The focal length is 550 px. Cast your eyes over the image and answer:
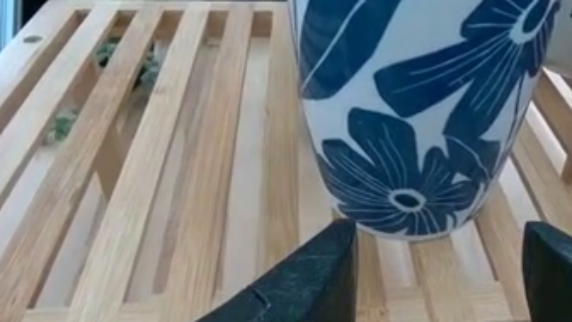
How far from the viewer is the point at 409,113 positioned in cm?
15.3

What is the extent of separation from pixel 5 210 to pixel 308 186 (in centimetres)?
11.4

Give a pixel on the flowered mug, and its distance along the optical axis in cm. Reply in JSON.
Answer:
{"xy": [424, 43], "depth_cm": 13.8}

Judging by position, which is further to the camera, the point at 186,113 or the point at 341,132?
the point at 186,113

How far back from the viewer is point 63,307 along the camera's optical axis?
0.192 metres

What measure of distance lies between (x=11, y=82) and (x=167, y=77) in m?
0.072

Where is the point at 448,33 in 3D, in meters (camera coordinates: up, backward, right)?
(0.033, -0.135, 0.041)

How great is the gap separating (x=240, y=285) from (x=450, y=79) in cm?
9.8

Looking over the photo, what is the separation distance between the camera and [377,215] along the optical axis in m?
0.191

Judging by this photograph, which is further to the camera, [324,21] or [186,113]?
[186,113]

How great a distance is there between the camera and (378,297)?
0.182 m

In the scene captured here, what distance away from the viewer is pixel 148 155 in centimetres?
24.7

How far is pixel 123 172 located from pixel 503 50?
0.162m

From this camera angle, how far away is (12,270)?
202mm

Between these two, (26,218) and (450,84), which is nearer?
(450,84)

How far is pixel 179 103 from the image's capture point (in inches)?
10.94

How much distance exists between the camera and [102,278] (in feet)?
0.645

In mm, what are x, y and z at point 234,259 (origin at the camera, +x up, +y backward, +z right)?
(-35, -201, -17)
